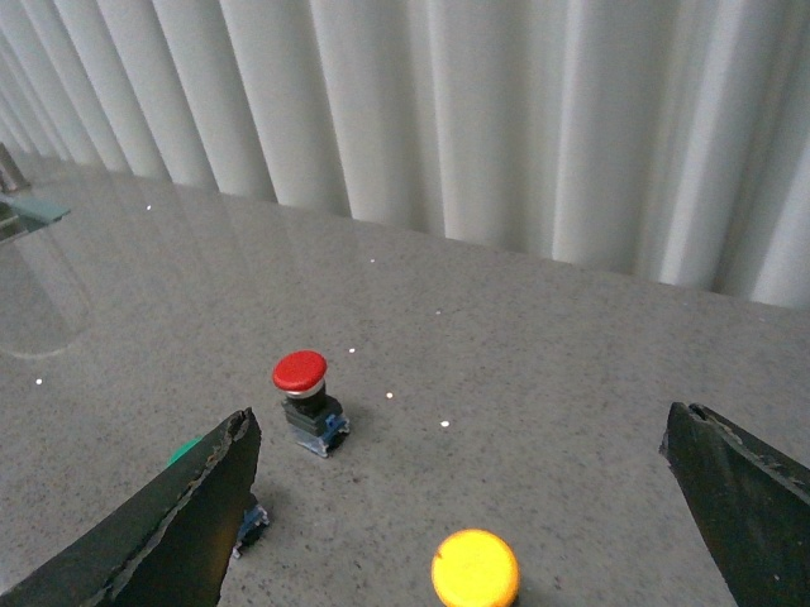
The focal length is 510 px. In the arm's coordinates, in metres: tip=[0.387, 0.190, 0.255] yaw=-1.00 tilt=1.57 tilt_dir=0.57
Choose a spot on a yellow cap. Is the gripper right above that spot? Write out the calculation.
Yellow cap: pixel (476, 574)
Spot straight below the gripper: below the picture
Offset right in the picture ≈ 0.003 m
Offset up in the picture ≈ 0.058 m
Picture right, in the arm's axes = (cos(yaw), sin(yaw)) = (cos(-1.00), sin(-1.00)) = (0.540, -0.841)
Picture up, in the arm's axes = (-sin(yaw), cos(yaw)) = (0.841, 0.540)
Move = offset right * picture right + offset up * picture up = 0.003 * (0.540, -0.841) + 0.058 * (0.841, 0.540) = (0.050, 0.029) m
Goal = tip + move = (0.387, 0.190) + (0.050, 0.029) = (0.437, 0.219) m
Distance to move = sqrt(0.050^2 + 0.029^2) = 0.058 m
Lined up (within 0.02 m)? 0.058 >= 0.02, so no
